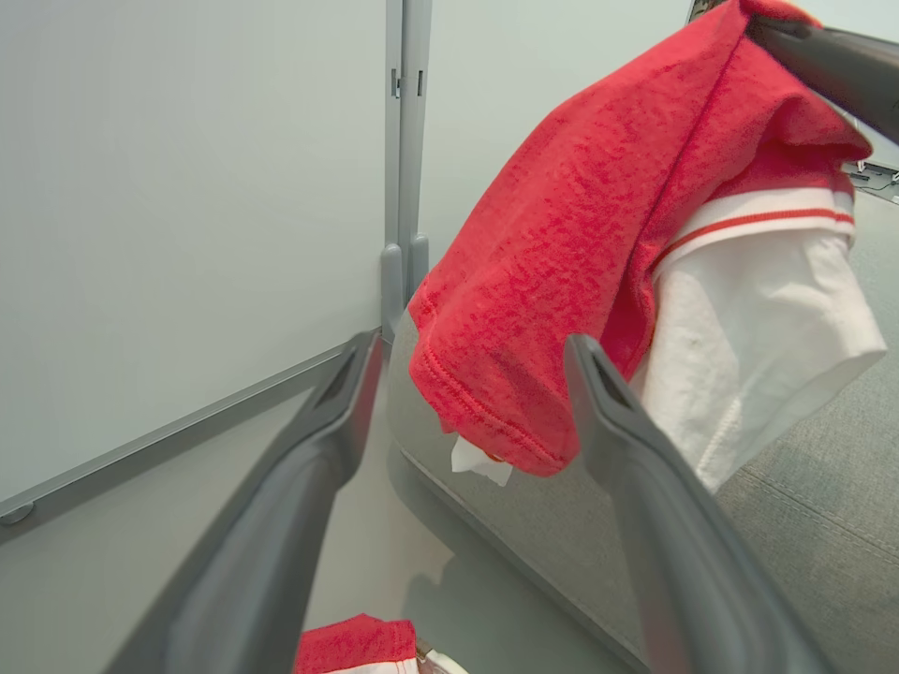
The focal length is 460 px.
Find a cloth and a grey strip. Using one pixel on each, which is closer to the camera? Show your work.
Cloth: at (699, 129), depth ≈ 16.9 cm
Grey strip: at (212, 413), depth ≈ 66.1 cm
Compare the depths: 16.9 < 66.1
Answer: cloth
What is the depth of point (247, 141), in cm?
53.8
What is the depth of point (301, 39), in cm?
53.3
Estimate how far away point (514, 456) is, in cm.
22.6
